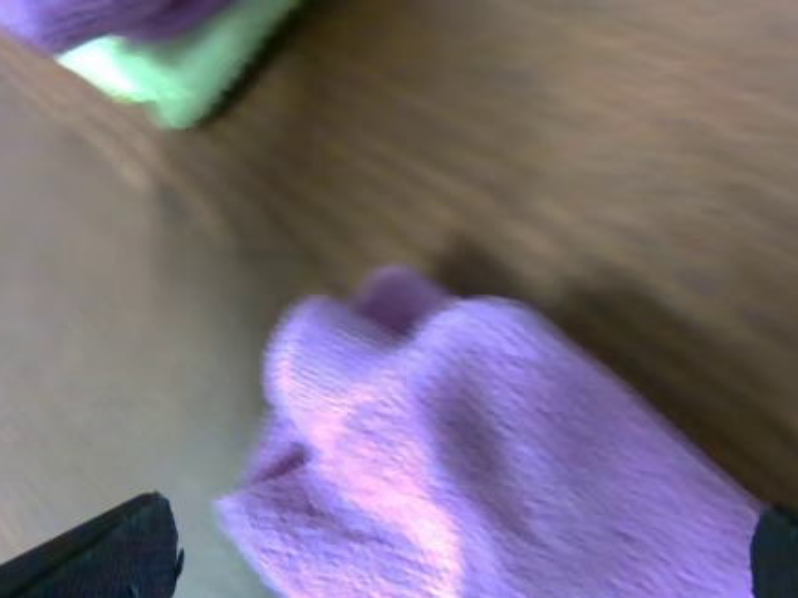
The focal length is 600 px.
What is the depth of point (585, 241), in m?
0.197
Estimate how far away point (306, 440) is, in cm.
15.5
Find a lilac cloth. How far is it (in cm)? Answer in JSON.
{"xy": [478, 514], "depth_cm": 13.4}
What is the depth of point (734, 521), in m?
0.133
